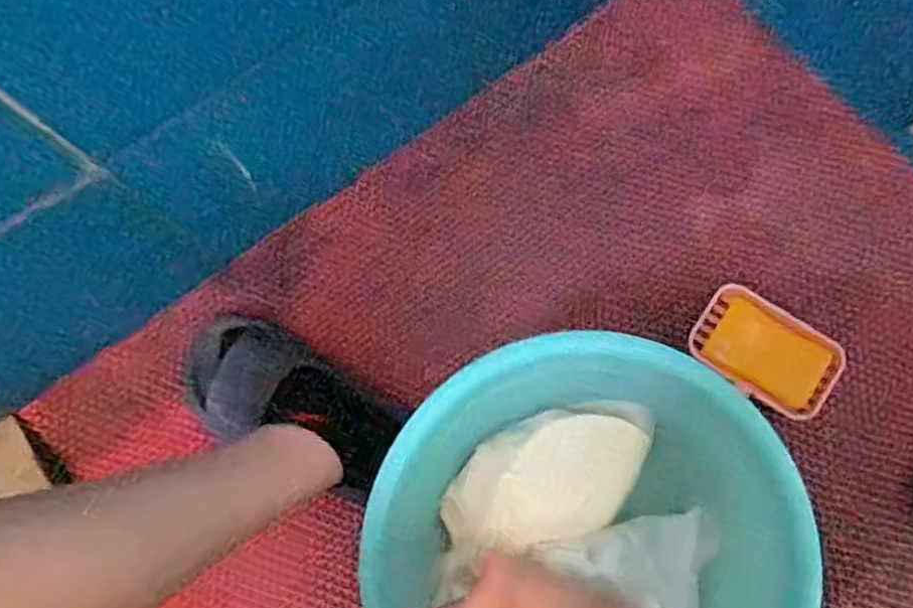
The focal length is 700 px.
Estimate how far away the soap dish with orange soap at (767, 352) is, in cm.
65.2
